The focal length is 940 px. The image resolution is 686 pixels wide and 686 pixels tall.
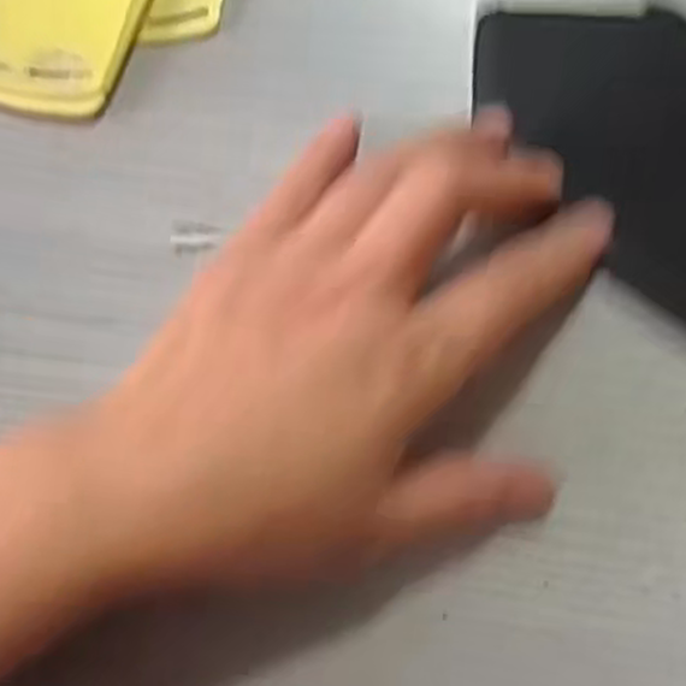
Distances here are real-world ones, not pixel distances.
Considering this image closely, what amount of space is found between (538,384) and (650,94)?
3.71 inches

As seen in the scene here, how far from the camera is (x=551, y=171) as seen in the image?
0.292 m

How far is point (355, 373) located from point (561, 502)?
0.083m

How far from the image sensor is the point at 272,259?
0.274 metres

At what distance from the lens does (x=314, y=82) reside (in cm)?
32.1

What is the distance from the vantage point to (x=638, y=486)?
0.936 ft

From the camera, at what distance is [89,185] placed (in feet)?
1.043

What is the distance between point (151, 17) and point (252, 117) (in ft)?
0.160

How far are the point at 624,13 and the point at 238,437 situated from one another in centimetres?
17.9

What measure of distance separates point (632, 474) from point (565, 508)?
23mm

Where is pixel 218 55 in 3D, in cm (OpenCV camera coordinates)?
(-4.2, -9.5, 32.4)

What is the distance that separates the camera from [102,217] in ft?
1.031

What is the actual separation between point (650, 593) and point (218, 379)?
143 millimetres

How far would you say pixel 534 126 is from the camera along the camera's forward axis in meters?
0.303

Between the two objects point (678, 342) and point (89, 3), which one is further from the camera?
point (89, 3)

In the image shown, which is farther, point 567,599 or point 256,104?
point 256,104

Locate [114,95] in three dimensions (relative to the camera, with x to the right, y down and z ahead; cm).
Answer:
(-7.7, -8.2, 32.2)

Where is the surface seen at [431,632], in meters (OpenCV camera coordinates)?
(0.027, 0.089, 0.281)

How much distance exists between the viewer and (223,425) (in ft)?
0.798

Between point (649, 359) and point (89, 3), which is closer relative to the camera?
point (649, 359)

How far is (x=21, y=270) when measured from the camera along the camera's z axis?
0.312 meters
